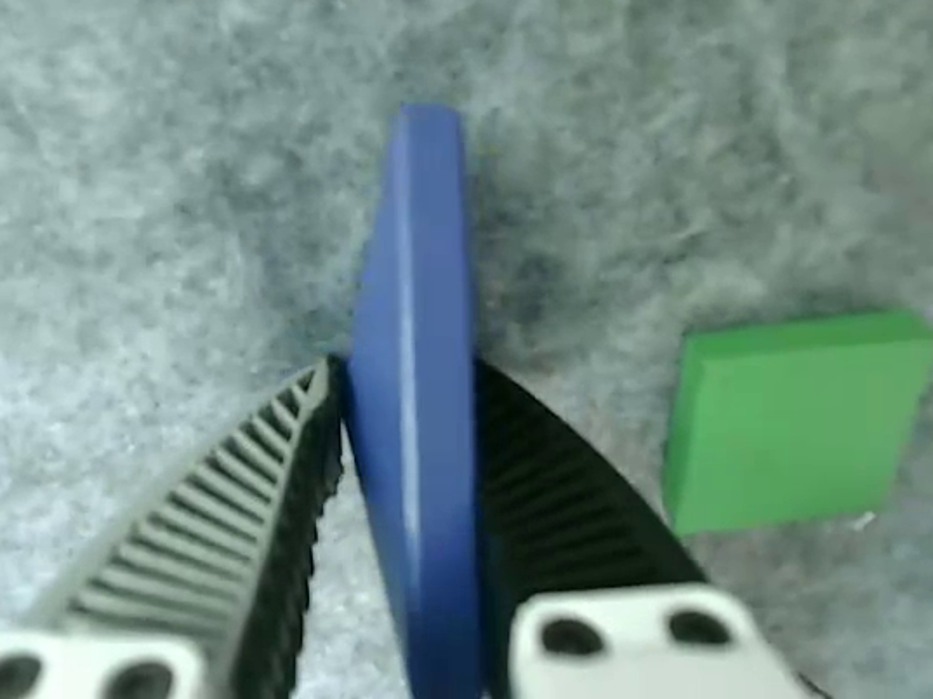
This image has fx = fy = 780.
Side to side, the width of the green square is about 3.6 cm.
